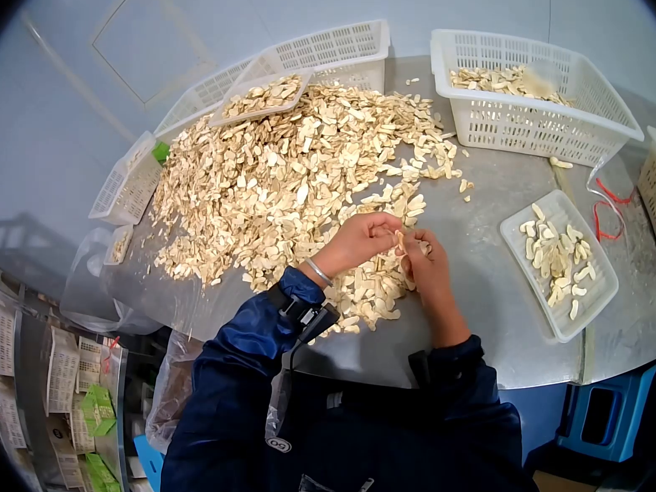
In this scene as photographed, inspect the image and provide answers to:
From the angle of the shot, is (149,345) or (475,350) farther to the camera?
(149,345)

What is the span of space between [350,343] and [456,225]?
1.018 feet

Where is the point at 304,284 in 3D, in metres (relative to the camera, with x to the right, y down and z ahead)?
(-0.032, 0.053, 0.346)

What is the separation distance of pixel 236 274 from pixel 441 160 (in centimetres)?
57.1

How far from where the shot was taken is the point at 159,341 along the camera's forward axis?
1608mm

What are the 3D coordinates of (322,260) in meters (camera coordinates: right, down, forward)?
(-0.007, 0.020, 0.352)

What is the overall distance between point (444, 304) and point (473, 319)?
0.387ft

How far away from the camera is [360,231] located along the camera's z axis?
0.365 metres

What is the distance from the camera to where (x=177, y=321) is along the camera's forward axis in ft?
2.097

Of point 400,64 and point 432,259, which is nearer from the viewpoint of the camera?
point 432,259

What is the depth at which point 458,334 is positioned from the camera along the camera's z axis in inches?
12.50

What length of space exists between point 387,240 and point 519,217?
30.7 centimetres

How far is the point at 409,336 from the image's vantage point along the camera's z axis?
420mm

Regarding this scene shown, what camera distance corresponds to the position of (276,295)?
346 millimetres

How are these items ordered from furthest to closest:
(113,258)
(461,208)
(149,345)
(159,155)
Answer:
(149,345), (159,155), (113,258), (461,208)

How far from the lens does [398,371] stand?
39.6 centimetres

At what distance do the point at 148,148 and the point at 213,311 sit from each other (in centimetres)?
83.8

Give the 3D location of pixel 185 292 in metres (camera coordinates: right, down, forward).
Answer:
(-0.424, 0.138, 0.672)

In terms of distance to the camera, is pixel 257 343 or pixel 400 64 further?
pixel 400 64

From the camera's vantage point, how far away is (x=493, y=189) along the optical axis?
18.58 inches

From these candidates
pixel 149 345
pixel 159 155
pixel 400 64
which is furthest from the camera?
pixel 149 345

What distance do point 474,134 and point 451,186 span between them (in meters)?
0.142

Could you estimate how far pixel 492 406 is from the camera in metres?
0.265
